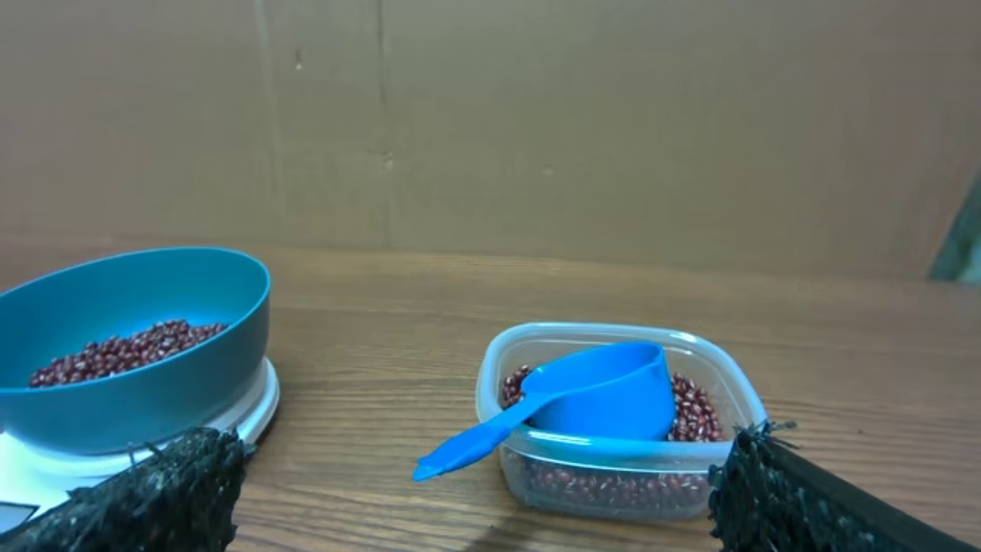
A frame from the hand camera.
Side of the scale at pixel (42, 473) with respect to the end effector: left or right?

Left

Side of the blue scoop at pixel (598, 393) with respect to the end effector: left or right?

Right

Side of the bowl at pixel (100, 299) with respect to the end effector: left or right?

Left

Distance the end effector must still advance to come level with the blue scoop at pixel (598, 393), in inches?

Around 5.3 in

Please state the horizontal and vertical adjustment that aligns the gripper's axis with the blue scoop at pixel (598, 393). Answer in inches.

Right by 2.2 in, then down by 3.6 in

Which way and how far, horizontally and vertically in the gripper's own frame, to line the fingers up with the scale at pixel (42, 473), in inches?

Left by 10.0 in, then down by 5.8 in

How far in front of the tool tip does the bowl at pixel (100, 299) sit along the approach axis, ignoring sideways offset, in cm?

Around 24.2 cm

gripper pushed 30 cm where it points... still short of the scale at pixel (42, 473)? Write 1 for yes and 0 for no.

0

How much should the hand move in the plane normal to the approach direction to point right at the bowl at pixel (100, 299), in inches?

Left by 11.0 in, then down by 3.7 in

